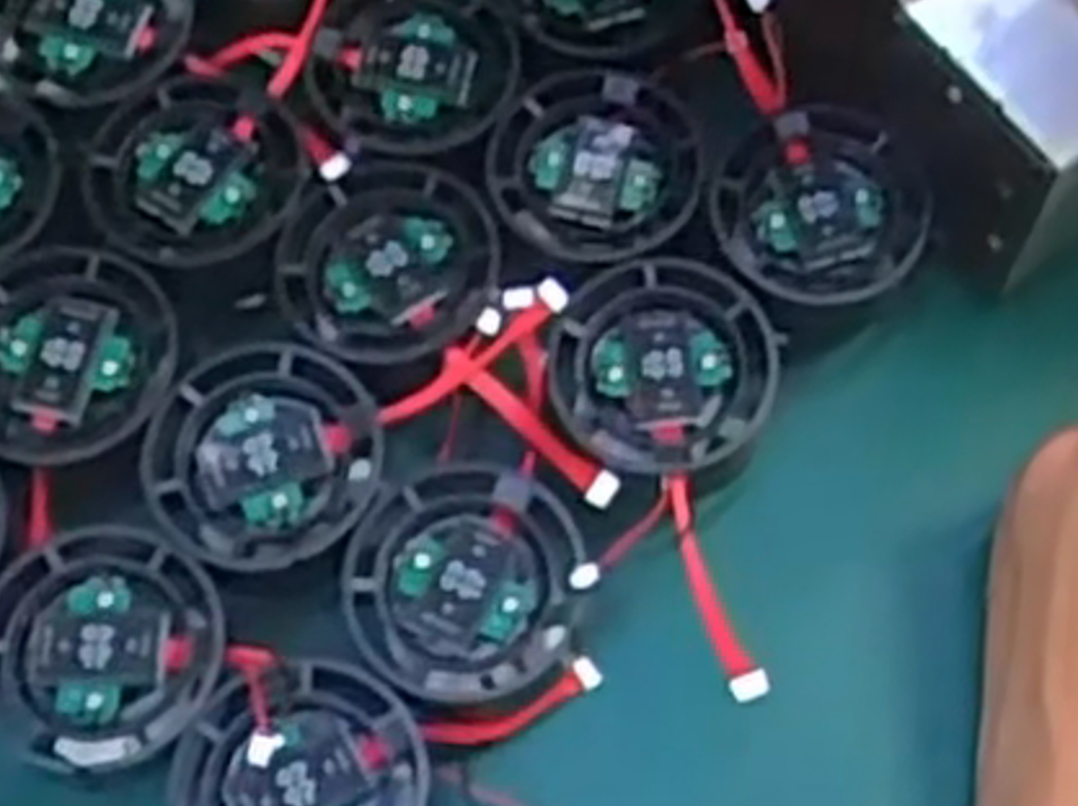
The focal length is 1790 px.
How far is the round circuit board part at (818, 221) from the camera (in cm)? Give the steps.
Endpoints: (708, 210), (931, 210)
Actual span ≈ 5.5 cm
Apparent span = 931 - 708 = 223 px
Depth = focal length * actual span / apparent span = 1790 * 5.5 / 223 = 44.1 cm
